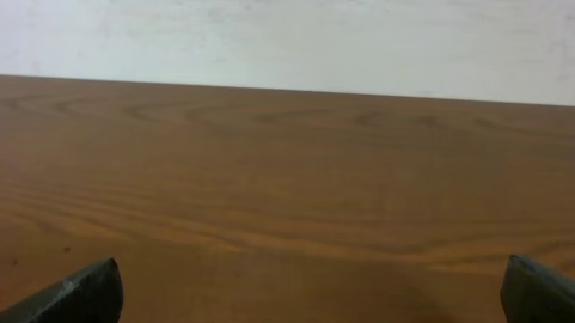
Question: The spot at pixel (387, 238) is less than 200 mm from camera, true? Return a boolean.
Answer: false

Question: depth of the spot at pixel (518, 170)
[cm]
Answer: Depth: 41.4 cm.

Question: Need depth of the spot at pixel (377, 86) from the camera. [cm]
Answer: It's 57.6 cm away.

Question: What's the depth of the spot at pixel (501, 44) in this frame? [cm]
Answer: Close to 51.3 cm.

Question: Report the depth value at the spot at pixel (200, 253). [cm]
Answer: Looks like 32.8 cm.

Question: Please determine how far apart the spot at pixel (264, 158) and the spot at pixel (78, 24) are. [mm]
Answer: Estimated: 407 mm.

